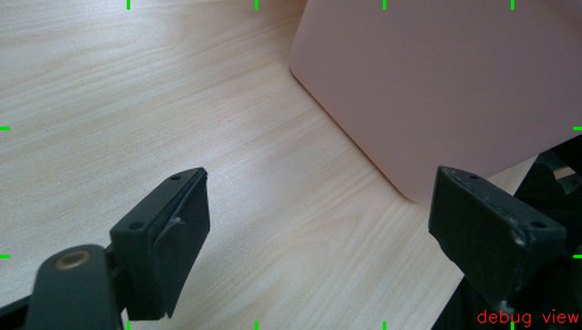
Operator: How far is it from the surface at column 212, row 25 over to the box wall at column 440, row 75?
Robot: About 17.3 cm
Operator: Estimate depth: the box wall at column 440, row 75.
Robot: About 15.6 cm
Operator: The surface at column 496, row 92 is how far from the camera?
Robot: About 14.1 cm
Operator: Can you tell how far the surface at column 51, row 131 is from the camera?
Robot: About 15.9 cm
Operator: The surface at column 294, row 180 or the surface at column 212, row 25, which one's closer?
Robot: The surface at column 294, row 180
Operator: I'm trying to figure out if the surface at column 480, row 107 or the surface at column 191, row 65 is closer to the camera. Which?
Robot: The surface at column 480, row 107
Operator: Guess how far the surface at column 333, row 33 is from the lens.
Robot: About 19.0 cm
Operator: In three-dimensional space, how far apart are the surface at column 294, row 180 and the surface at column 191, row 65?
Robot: About 10.9 cm
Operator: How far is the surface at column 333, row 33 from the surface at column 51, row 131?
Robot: About 17.2 cm
